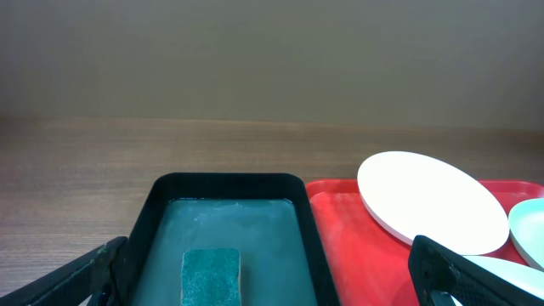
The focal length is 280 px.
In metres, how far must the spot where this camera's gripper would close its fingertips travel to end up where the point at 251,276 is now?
0.203

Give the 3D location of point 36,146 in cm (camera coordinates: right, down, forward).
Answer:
(-40.8, -1.2, 47.1)

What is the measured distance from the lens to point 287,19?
522 mm

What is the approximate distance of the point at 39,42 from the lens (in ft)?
1.688

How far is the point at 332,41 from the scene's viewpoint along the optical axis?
0.547 m

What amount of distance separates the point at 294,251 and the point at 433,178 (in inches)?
10.06

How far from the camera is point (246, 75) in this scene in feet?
1.872

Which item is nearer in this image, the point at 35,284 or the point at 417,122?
the point at 35,284

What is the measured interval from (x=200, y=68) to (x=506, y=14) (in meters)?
0.619

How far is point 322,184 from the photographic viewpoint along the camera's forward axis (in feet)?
1.317

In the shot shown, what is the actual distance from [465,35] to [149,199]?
0.657 m

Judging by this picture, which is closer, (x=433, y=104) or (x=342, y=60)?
(x=342, y=60)

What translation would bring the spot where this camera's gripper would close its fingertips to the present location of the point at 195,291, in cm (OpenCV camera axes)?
(-6.4, 8.1, 13.5)

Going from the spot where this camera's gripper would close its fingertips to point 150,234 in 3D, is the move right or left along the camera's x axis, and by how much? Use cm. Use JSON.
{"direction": "left", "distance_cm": 13.4}

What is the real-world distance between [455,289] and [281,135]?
0.501 metres

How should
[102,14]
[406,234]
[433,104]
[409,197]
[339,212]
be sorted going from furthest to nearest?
1. [433,104]
2. [102,14]
3. [409,197]
4. [339,212]
5. [406,234]

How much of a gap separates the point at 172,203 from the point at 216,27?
0.345m

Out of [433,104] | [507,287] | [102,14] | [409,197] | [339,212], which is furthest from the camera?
[433,104]

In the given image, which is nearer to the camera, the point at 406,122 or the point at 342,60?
the point at 342,60

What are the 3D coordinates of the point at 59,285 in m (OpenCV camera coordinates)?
(-0.050, 0.031, 0.064)

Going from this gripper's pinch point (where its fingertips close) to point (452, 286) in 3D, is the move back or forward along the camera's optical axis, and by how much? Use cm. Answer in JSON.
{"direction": "back", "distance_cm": 2.3}

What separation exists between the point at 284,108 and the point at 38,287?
57.2 cm

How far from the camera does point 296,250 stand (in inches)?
12.15

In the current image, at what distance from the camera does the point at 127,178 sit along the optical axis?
0.411 metres

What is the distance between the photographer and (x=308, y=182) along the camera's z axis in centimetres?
43.1

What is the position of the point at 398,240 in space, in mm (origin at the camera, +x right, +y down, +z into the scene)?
(151, 105, 331)

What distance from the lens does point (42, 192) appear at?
1.214ft
